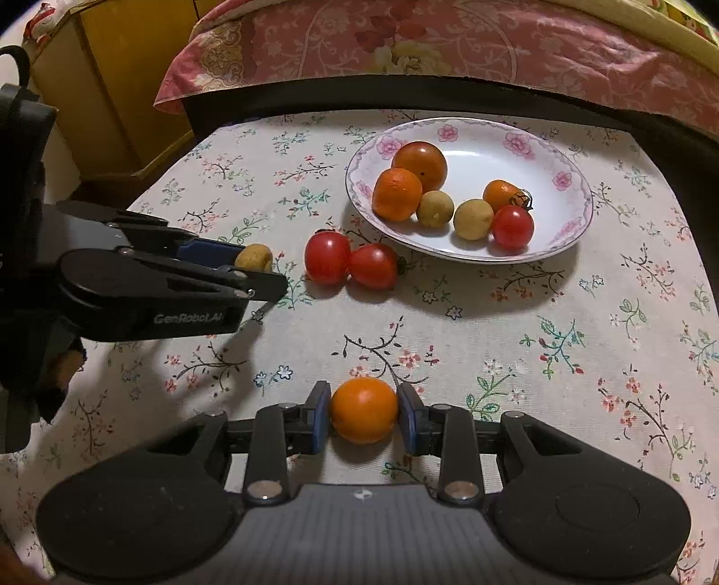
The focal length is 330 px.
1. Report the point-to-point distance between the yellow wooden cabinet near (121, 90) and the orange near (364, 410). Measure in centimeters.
90.3 centimeters
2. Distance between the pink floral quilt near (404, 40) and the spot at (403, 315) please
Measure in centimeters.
30.4 centimeters
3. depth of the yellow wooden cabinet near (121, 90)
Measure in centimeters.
51.7 centimeters
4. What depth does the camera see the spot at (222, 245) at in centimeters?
20.6 centimeters
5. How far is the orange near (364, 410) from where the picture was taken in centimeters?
12.4 centimeters
